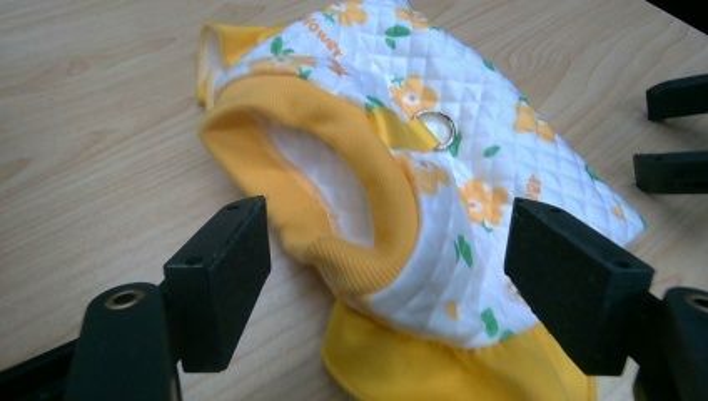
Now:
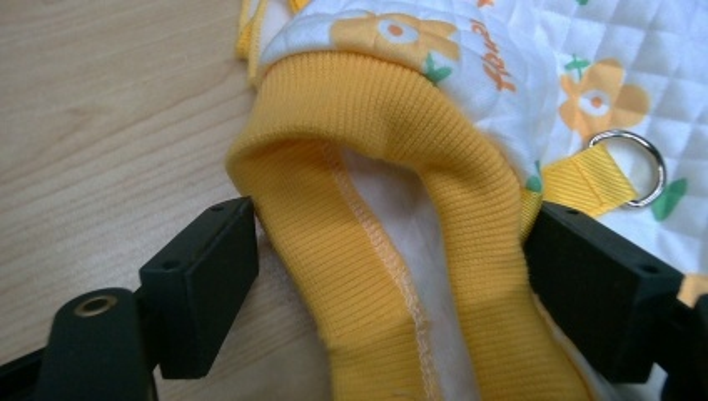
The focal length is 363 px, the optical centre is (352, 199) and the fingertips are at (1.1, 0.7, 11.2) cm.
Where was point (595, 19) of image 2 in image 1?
[401, 55]
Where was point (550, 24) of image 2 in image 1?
[379, 61]
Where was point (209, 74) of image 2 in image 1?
[177, 106]
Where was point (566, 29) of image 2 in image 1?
[388, 62]
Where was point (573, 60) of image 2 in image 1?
[395, 78]
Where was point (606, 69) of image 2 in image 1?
[413, 80]
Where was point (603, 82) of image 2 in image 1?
[413, 88]
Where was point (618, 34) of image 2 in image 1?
[414, 62]
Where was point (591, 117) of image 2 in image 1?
[411, 106]
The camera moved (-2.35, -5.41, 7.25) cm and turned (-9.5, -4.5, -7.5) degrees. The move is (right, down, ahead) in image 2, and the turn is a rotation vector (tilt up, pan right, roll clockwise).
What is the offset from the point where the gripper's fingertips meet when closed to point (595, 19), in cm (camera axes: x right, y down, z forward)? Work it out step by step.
Same point in image 1: (401, 55)
Lens distortion: small
Corrected for the turn = (401, 55) rotated by (9.5, 4.5, 7.5) degrees = (460, -13)
Shift in x = 460 - 595 = -135 px
Pixels from centre = 460 - 352 = 108 px
Depth = (focal length * move right - pixels from centre * move ahead) / shift = (363 * (-2.35) - 108 * 7.25) / (-135) = (-853.05 - 783) / (-135) = -1636.05 / (-135) = 12.1 cm
Right of the camera = (x - centre x) * depth / focal length = (595 - 352) * 12.1 / 363 = 8.1 cm
Down from the camera = (y - centre y) * depth / focal length = (19 - 199) * 12.1 / 363 = -6.0 cm
Offset = (right, down, depth) - fingertips = (8.1, -6.0, 12.1) - (1.1, 0.7, 11.2) = (7.0, -6.7, 0.9) cm
Between the fingers? no
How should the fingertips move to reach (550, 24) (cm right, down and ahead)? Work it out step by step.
Same point in image 1: (379, 61)
Lens distortion: small
Corrected for the turn = (379, 61) rotated by (9.5, 4.5, 7.5) degrees = (435, -8)
Shift in x = 435 - 550 = -115 px
Pixels from centre = 435 - 352 = 83 px
Depth = (focal length * move right - pixels from centre * move ahead) / shift = (363 * (-2.35) - 83 * 7.25) / (-115) = (-853.05 - 601.75) / (-115) = -1454.8 / (-115) = 12.7 cm
Right of the camera = (x - centre x) * depth / focal length = (550 - 352) * 12.7 / 363 = 6.9 cm
Down from the camera = (y - centre y) * depth / focal length = (24 - 199) * 12.7 / 363 = -6.1 cm
Offset = (right, down, depth) - fingertips = (6.9, -6.1, 12.7) - (1.1, 0.7, 11.2) = (5.8, -6.8, 1.5) cm
Between the fingers? no
